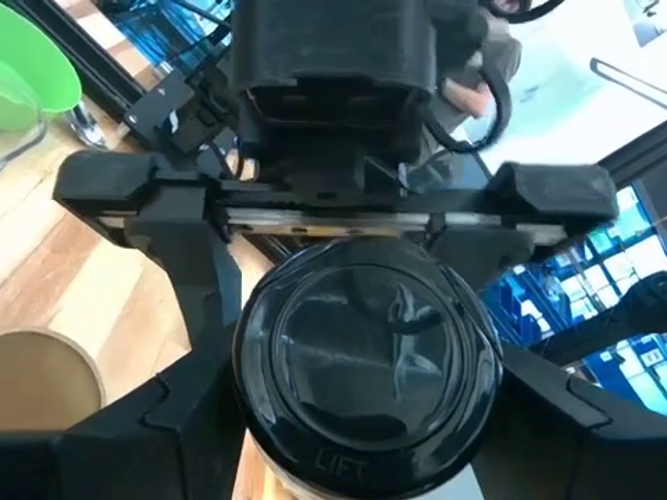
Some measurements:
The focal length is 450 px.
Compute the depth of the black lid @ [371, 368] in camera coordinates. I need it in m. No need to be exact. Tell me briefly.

The black lid @ [371, 368] sits about 0.07 metres away.

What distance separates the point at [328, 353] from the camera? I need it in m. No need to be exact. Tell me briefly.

I'd say 0.07 metres.

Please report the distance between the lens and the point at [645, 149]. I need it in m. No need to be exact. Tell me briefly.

Approximately 0.53 metres.

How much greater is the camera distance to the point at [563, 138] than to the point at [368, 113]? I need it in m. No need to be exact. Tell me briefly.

Looks like 3.66 metres.

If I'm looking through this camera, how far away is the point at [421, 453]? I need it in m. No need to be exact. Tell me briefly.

I'd say 0.07 metres.

